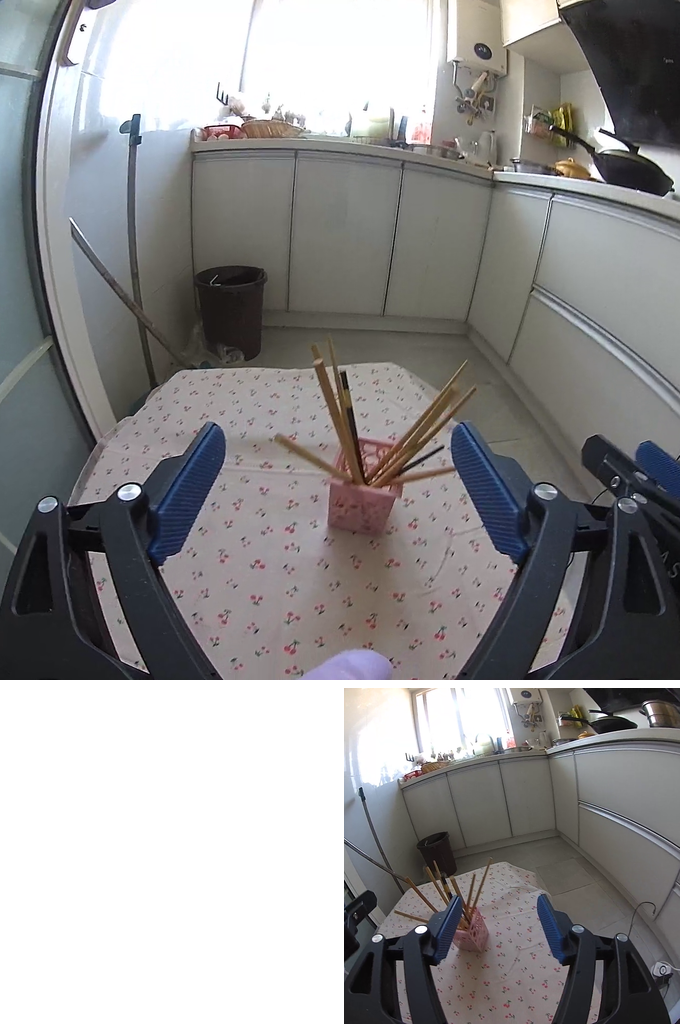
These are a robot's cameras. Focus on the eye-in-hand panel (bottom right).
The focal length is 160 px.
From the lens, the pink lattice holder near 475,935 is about thirty-one centimetres away.
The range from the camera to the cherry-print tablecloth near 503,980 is twenty-six centimetres.
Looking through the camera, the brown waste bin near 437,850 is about ninety-nine centimetres away.
